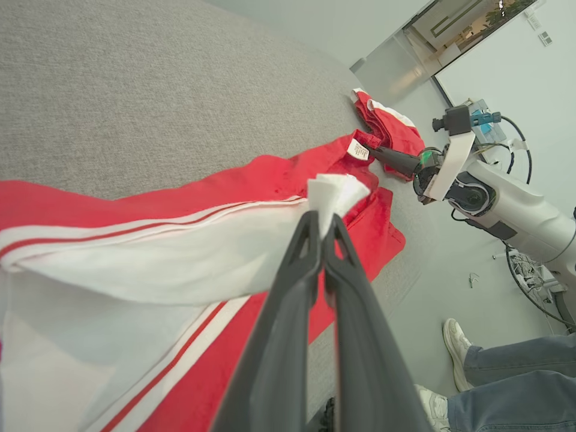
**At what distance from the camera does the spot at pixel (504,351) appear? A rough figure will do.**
I'd estimate 88 centimeters.

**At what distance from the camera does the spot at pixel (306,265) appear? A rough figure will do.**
I'd estimate 8 centimeters.

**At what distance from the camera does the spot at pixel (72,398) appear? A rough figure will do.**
I'd estimate 14 centimeters.

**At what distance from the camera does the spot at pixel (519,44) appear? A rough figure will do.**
I'd estimate 247 centimeters.

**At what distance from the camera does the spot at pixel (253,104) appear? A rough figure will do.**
I'd estimate 31 centimeters.

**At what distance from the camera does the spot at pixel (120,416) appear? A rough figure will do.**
I'd estimate 15 centimeters.

